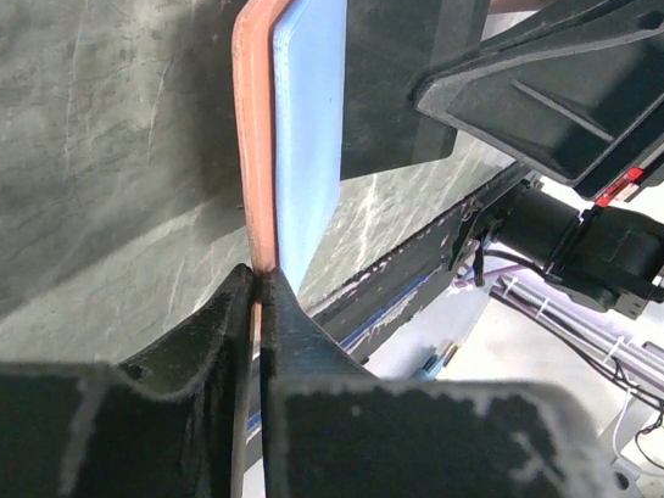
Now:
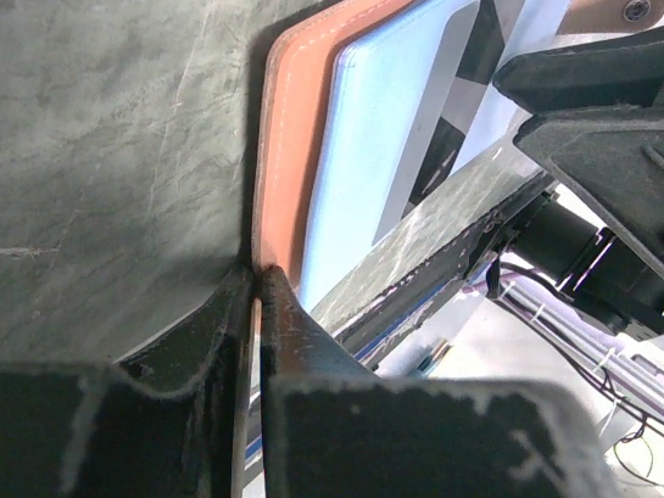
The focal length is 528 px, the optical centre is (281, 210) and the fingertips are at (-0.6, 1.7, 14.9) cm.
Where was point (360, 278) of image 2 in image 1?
[321, 259]
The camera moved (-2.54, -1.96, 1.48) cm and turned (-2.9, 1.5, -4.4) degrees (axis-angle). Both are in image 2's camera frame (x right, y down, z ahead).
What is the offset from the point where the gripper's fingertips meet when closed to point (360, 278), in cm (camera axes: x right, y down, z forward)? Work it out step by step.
Match in image 1: (321, 259)
Lens distortion: small
Corrected for the turn = (321, 259) rotated by (2.9, -1.5, 4.4) degrees = (304, 234)
Parallax in x = 304 - 360 = -56 px
Pixels from centre = 304 - 281 = 23 px
Depth = (focal length * move right - pixels from centre * move ahead) / parallax = (528 * (-2.54) - 23 * 1.48) / (-56) = (-1341.12 - 34.04) / (-56) = -1375.16 / (-56) = 24.6 cm
Right of the camera = (x - centre x) * depth / focal length = (360 - 281) * 24.6 / 528 = 3.7 cm
Down from the camera = (y - centre y) * depth / focal length = (278 - 210) * 24.6 / 528 = 3.2 cm
From the fingertips = (right, down, depth) - fingertips = (3.7, 3.2, 24.6) - (-0.6, 1.7, 14.9) = (4.3, 1.5, 9.7) cm
Is that point where the fingertips would close? no
